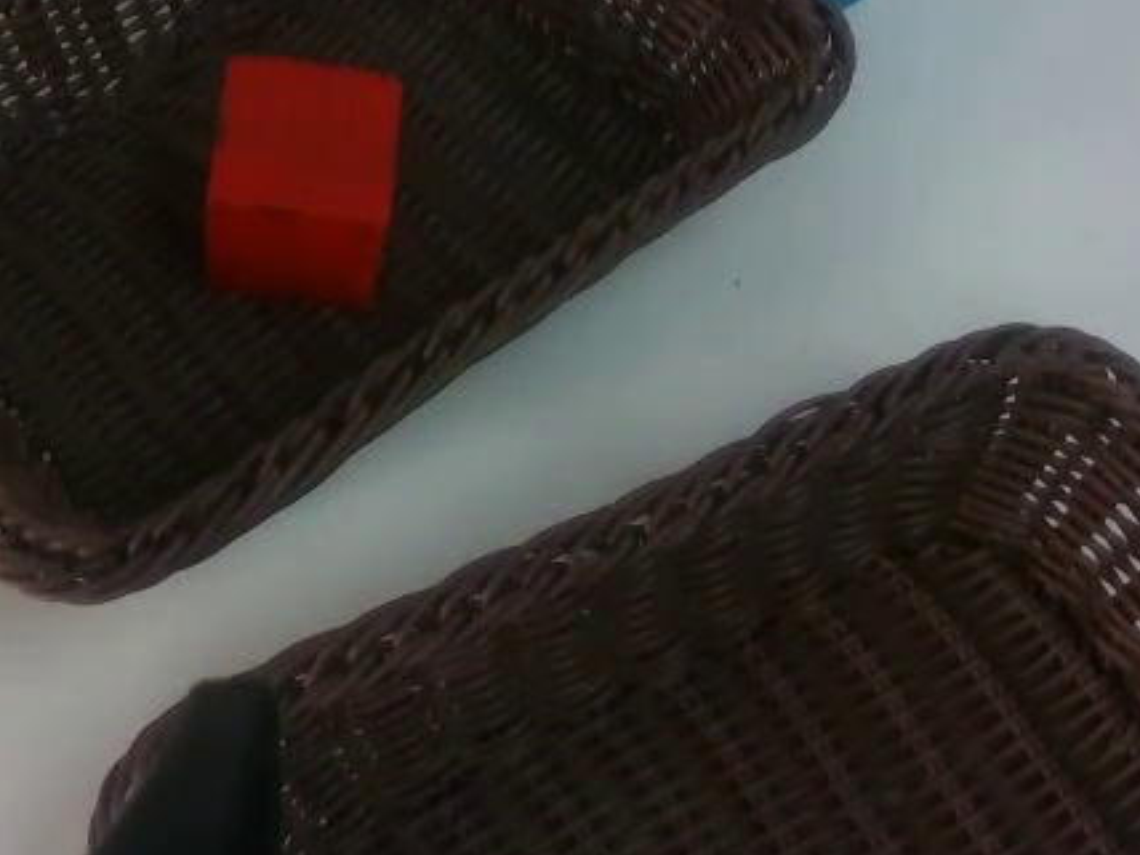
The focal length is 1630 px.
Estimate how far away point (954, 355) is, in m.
0.423
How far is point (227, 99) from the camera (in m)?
0.448
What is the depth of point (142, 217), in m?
0.492
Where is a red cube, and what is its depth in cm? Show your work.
Position in the image: (307, 131)
Edge pixels: (288, 295), (316, 65)
Apparent span = sqrt((316 - 288)**2 + (295 - 65)**2) = 232 px
Actual span ~ 6.6 cm
Distance = focal length * actual span / apparent span = 1630 * 6.6 / 232 = 46.4 cm
